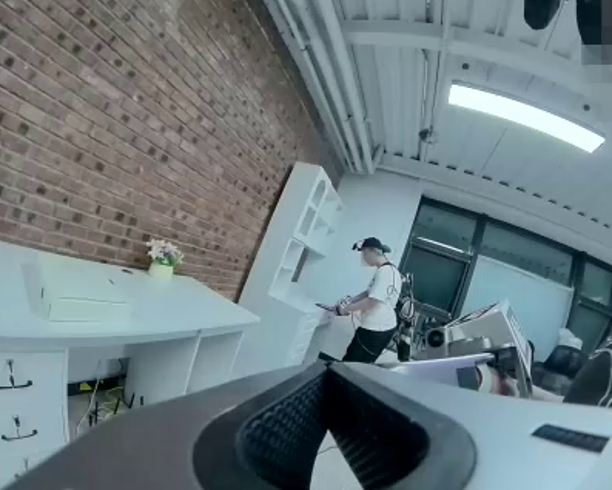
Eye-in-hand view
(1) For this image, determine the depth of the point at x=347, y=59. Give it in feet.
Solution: around 4.6 ft
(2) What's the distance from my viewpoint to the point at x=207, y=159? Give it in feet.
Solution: around 4.3 ft
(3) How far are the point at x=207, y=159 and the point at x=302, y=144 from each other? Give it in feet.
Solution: around 3.6 ft
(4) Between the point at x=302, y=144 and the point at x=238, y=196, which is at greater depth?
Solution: the point at x=302, y=144
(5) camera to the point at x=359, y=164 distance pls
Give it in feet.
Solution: around 9.2 ft
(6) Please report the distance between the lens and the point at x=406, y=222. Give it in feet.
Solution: around 9.1 ft
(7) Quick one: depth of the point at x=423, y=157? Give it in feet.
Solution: around 8.8 ft
